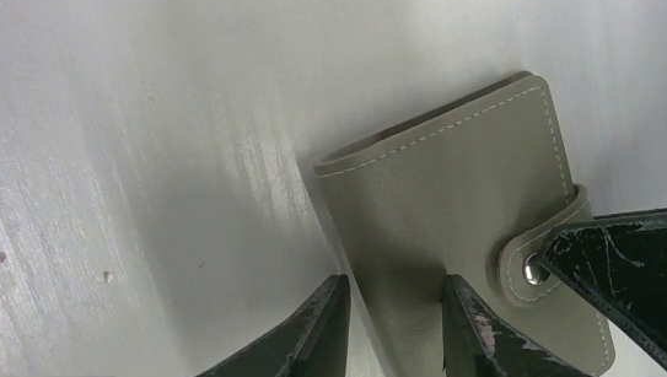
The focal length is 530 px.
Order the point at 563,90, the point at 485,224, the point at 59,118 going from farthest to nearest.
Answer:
the point at 563,90
the point at 485,224
the point at 59,118

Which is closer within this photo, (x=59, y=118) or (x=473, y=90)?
(x=59, y=118)

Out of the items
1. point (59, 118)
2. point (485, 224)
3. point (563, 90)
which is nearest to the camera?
point (59, 118)

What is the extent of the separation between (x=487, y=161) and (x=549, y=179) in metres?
0.023

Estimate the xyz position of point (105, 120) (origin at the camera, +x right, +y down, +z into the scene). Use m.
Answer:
(-0.051, -0.015, 0.129)

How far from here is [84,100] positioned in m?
0.127

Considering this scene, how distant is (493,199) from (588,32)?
7.6 centimetres

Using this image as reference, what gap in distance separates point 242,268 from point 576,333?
0.106 metres

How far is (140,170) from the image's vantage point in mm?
132

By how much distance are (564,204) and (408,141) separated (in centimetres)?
5.5

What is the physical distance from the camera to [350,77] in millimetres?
148

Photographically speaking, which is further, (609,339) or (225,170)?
(609,339)

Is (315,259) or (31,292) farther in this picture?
(315,259)

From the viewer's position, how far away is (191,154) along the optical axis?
0.135 m

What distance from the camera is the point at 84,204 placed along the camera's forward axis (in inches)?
5.05

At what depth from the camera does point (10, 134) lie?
123 millimetres

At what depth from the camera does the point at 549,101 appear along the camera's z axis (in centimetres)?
15.1

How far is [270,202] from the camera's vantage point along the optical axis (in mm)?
143

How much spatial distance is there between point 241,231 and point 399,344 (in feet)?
0.179

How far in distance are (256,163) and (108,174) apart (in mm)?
34

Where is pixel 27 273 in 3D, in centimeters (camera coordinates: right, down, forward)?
(-6.7, 1.9, 12.5)

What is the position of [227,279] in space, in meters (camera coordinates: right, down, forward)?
(-0.027, 0.024, 0.140)

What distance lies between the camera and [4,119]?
0.122 metres
